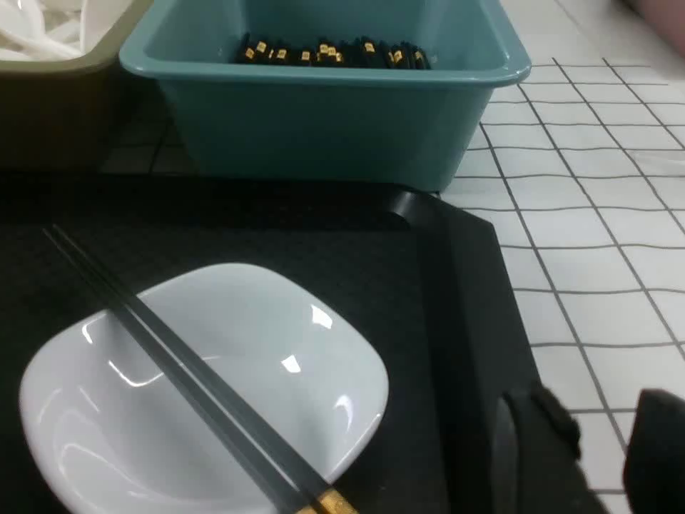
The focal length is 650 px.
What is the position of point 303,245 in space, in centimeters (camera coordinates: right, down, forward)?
(-2.3, -0.7, 38.5)

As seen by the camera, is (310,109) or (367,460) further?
(310,109)

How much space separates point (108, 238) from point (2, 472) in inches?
6.20

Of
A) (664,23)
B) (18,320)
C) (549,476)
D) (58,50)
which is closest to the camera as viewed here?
(549,476)

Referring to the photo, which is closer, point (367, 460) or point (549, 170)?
point (367, 460)

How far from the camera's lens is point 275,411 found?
27.6cm

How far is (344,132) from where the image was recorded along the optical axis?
0.391 metres

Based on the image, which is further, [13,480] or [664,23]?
[664,23]

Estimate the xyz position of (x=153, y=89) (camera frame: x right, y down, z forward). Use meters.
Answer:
(-0.153, -0.135, 0.528)

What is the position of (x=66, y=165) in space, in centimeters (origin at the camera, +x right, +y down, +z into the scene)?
(-17.6, -5.8, 41.8)

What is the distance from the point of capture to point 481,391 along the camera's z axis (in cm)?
27.0

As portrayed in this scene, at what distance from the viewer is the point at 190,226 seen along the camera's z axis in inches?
15.56

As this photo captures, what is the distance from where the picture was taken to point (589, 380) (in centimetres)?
31.2

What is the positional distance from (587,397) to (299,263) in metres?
0.168

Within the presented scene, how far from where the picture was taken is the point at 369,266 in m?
0.373

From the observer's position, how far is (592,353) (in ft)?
1.072

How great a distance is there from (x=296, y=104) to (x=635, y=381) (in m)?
0.231

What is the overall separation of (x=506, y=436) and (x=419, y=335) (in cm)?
23.6

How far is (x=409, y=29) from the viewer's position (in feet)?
1.983

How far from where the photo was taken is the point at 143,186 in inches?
16.01

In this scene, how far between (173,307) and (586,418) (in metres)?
0.194

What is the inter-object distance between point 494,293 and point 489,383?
2.38 inches

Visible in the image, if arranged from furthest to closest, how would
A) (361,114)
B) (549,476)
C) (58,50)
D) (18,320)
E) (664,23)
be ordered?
(664,23)
(58,50)
(361,114)
(18,320)
(549,476)
